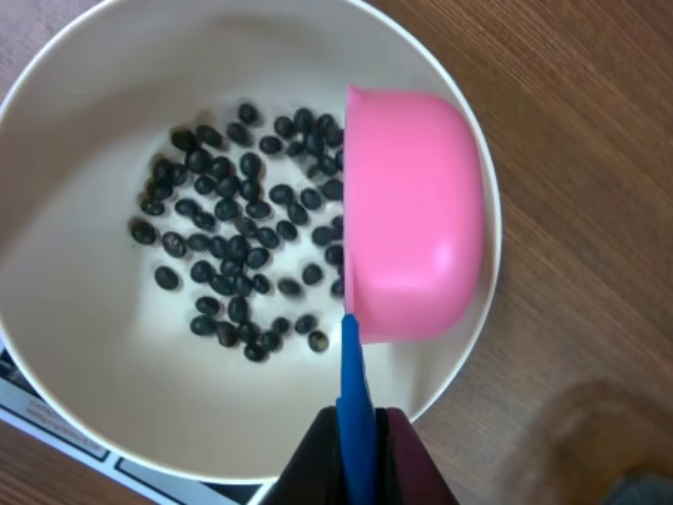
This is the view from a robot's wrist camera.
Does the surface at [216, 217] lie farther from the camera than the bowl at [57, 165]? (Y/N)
Y

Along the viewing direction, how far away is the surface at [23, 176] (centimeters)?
16.1

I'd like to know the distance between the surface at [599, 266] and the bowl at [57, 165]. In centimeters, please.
28.2

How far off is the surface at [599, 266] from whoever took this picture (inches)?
11.1

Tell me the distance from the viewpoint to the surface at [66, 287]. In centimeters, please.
18.2

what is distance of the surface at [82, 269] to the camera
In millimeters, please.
192

